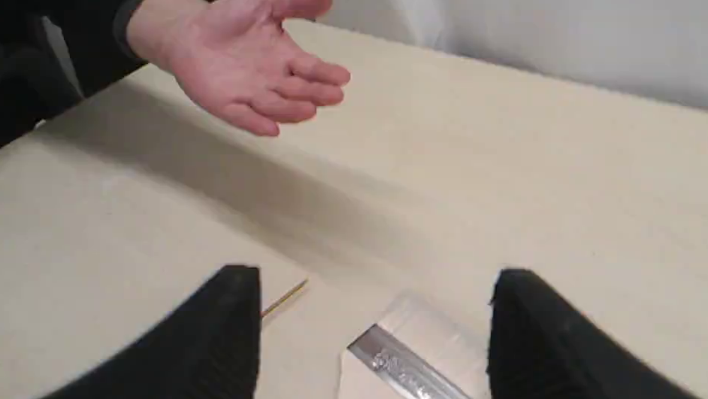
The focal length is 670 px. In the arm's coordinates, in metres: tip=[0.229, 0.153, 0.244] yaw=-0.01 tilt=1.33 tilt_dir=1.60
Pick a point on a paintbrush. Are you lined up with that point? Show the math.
Paintbrush: pixel (409, 372)
Where the gripper would land if it went straight down: below the picture
Offset right in the picture ≈ -0.016 m
Offset up in the picture ≈ 0.210 m
Picture right, in the arm's axes = (cos(yaw), sin(yaw)) = (cos(-0.01), sin(-0.01)) = (1.000, -0.010)
Picture up, in the arm's axes = (-sin(yaw), cos(yaw)) = (0.010, 1.000)
Move = offset right × picture right + offset up × picture up = -0.016 × (1.000, -0.010) + 0.210 × (0.010, 1.000) = (-0.014, 0.210) m
Goal = tip + move = (0.229, 0.153) + (-0.014, 0.210) = (0.215, 0.363) m
Distance to move = √((-0.014)² + 0.210²) = 0.210 m
Lined up (within 0.02 m)? 0.210 ≥ 0.02, so no
